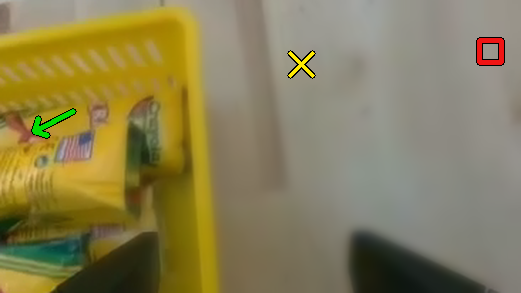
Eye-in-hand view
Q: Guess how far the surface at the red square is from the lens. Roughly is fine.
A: About 194 mm.
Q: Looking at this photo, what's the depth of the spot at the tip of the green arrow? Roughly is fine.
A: About 178 mm.
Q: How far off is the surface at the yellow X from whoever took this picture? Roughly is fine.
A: About 200 mm.
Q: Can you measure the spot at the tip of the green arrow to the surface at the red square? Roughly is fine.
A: About 185 mm.
